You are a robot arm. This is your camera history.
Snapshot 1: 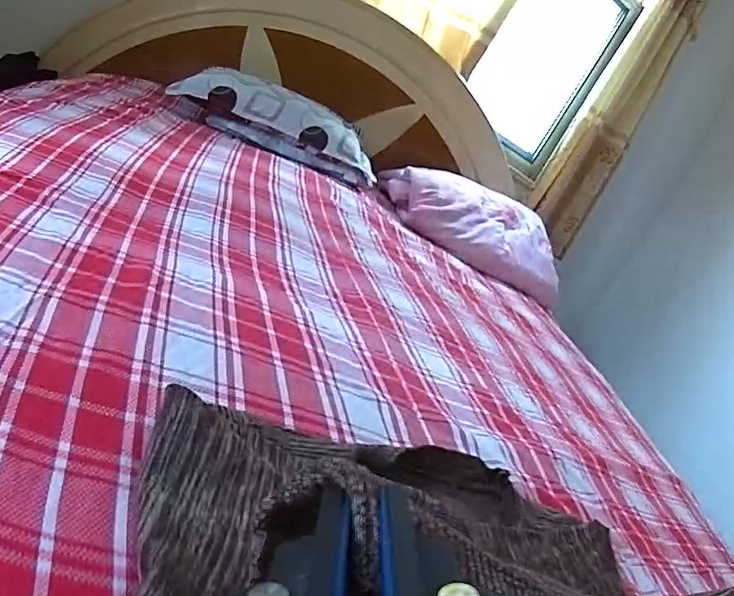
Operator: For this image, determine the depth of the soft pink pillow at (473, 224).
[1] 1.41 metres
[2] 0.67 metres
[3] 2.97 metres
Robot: [1]
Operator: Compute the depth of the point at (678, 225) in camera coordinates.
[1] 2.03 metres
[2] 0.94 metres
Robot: [1]
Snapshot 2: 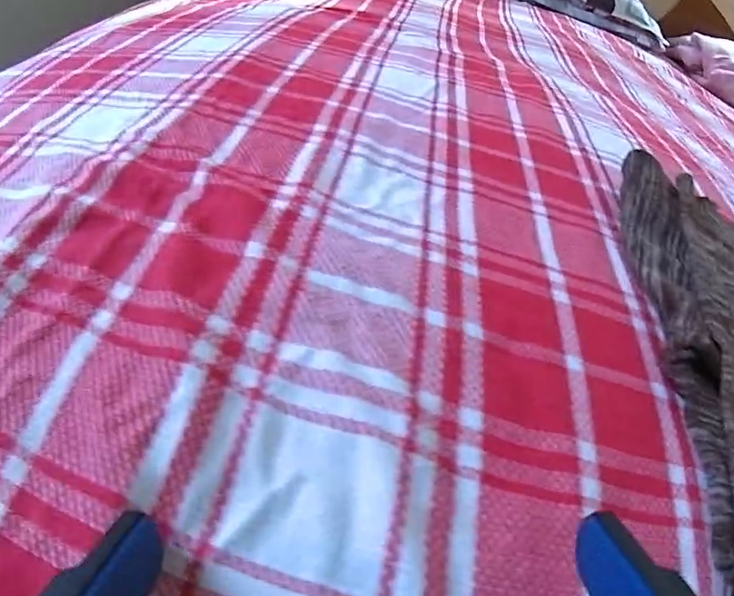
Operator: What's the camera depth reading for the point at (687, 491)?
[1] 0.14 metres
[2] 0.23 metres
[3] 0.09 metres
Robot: [1]
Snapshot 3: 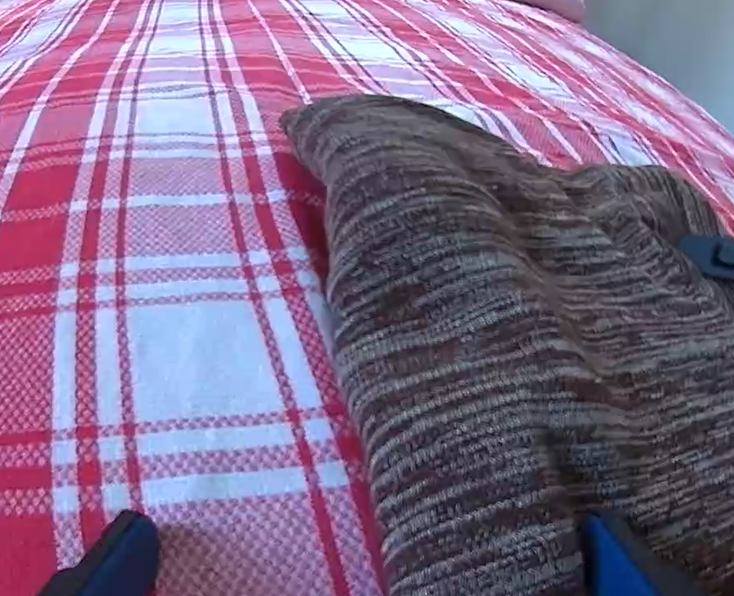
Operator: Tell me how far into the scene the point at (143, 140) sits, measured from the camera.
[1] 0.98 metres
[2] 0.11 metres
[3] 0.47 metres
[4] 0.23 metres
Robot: [4]
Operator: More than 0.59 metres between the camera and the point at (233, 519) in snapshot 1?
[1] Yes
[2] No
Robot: [2]
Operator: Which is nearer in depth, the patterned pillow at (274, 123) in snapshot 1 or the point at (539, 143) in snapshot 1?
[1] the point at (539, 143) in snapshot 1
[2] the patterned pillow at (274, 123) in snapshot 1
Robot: [2]
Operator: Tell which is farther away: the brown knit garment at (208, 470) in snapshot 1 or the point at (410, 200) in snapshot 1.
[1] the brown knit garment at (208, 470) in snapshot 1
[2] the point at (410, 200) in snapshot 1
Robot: [2]
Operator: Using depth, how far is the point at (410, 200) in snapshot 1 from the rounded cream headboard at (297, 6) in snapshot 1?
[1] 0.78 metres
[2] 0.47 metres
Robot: [1]
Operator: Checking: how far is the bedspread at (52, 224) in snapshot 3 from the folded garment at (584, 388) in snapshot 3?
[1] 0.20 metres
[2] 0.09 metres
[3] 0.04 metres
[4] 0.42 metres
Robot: [1]
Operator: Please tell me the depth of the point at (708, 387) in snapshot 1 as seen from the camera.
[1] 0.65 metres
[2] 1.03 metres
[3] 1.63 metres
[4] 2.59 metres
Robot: [3]
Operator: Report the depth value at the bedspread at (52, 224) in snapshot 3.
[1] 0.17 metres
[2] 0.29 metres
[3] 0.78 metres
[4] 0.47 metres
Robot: [1]
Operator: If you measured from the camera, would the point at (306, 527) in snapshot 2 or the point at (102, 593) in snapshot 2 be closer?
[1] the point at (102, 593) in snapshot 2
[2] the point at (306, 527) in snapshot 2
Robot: [1]
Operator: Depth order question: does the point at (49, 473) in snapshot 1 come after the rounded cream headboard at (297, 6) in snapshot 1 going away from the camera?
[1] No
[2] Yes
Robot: [1]
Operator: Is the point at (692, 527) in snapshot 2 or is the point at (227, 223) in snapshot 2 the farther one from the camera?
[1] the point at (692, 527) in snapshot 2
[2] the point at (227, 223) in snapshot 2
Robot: [2]
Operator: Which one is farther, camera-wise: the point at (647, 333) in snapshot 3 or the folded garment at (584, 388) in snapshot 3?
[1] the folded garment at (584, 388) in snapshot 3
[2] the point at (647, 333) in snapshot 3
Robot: [2]
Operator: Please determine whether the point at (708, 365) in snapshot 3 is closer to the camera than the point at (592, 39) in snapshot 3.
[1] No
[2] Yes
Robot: [2]
